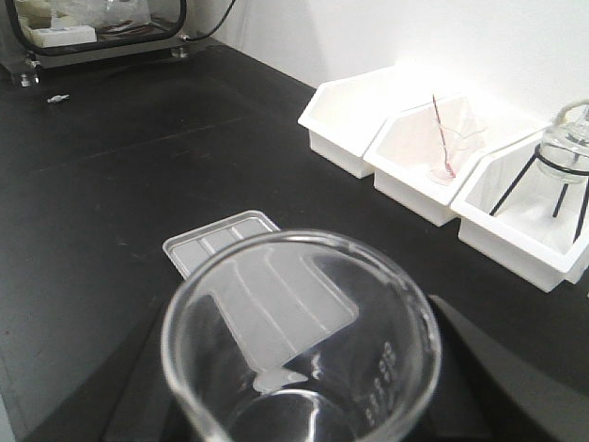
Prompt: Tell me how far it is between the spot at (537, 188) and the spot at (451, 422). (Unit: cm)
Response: 68.8 cm

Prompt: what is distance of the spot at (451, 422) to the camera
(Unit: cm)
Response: 10.8 cm

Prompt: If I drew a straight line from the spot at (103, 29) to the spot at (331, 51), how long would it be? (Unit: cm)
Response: 60.3 cm

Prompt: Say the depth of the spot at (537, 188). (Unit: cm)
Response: 70.5 cm

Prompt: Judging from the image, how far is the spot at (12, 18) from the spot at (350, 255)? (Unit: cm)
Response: 107.3 cm

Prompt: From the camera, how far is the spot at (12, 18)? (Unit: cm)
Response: 92.7 cm

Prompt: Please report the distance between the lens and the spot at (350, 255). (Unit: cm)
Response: 11.9 cm

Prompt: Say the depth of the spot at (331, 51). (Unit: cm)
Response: 102.2 cm

